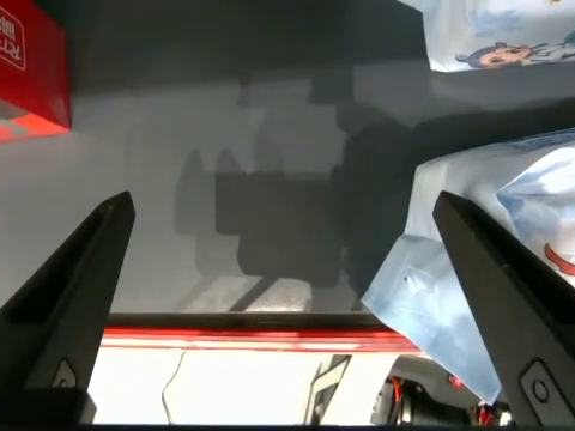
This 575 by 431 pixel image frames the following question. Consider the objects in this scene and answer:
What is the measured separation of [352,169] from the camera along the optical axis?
0.21m

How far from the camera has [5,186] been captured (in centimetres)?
22.2

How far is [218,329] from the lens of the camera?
0.688ft

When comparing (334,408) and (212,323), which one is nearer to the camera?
(212,323)

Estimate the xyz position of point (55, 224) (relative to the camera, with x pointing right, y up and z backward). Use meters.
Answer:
(-0.135, -0.005, -0.218)

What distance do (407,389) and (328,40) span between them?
0.83 metres

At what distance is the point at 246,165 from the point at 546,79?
0.513 feet

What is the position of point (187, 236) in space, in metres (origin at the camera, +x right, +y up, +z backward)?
(-0.055, -0.012, -0.212)

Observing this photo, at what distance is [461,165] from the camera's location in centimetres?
13.4

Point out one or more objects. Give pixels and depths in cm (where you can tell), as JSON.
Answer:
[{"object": "shelf", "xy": [234, 144], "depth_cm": 21.6}, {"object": "printed pack", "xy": [545, 226]}]

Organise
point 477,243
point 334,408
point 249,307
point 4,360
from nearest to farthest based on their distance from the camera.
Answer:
point 4,360, point 477,243, point 249,307, point 334,408

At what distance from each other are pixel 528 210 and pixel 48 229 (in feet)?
0.76

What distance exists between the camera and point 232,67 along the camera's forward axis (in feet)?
0.72

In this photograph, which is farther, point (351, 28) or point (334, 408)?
point (334, 408)

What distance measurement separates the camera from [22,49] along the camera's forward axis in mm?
186

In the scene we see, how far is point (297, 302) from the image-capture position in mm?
208

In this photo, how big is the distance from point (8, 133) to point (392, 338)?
0.774ft

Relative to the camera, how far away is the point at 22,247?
218 mm
